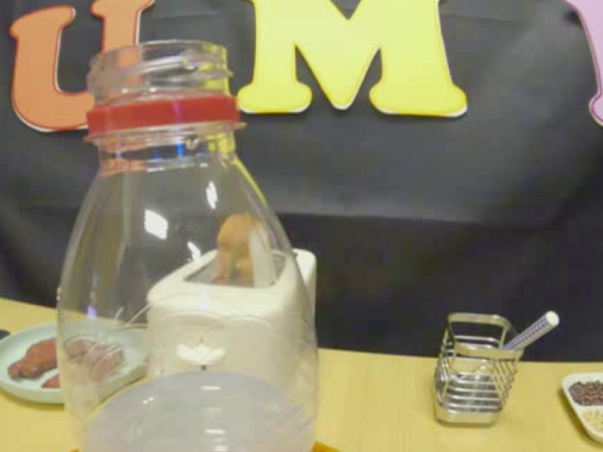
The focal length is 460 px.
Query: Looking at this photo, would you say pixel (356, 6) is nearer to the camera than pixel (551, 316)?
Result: Nope.
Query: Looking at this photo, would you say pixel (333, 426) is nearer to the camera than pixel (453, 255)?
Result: Yep.
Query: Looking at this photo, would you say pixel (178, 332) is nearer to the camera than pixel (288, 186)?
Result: Yep.
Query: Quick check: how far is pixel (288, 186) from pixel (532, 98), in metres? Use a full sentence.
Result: The distance separating pixel (288, 186) and pixel (532, 98) is roughly 0.400 metres.
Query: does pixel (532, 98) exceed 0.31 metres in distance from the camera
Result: Yep.
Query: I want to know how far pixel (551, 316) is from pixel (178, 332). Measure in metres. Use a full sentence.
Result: The distance separating pixel (551, 316) and pixel (178, 332) is roughly 0.349 metres.
